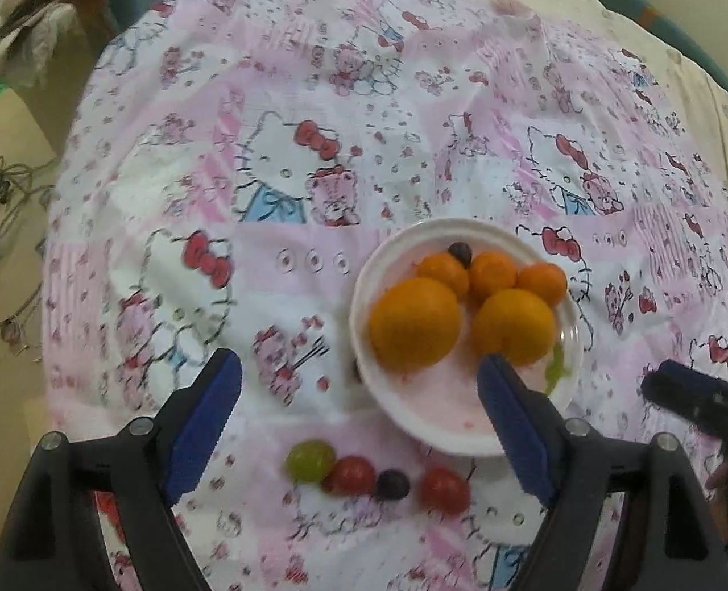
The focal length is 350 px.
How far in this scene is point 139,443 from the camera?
0.066 meters

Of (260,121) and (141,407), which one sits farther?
(260,121)

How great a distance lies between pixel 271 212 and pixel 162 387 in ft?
0.519

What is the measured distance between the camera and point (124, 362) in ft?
0.670

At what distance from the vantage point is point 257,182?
27.7 cm

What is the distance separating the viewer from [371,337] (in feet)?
0.796

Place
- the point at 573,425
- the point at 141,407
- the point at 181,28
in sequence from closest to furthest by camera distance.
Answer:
the point at 573,425 < the point at 141,407 < the point at 181,28

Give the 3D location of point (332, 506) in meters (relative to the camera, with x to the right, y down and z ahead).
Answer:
(-0.021, 0.144, 0.207)

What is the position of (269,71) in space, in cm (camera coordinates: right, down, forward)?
(-10.2, -23.7, 31.0)

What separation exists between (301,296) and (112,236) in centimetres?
16.9

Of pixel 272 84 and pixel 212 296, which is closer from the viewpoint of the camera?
pixel 212 296

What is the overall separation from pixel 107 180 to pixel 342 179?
22.6cm

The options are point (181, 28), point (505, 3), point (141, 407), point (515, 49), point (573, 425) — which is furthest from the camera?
point (505, 3)

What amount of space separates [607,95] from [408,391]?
0.619 metres

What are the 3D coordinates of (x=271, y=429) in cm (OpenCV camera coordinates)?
(-6.1, 9.1, 21.8)

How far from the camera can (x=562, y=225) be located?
0.319 metres

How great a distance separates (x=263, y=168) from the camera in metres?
0.285

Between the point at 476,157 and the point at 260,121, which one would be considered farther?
the point at 476,157

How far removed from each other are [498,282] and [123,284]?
0.293m

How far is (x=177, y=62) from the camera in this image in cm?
28.7

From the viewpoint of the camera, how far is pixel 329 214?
0.283 metres

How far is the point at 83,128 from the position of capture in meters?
0.227

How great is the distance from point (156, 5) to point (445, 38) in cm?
38.6
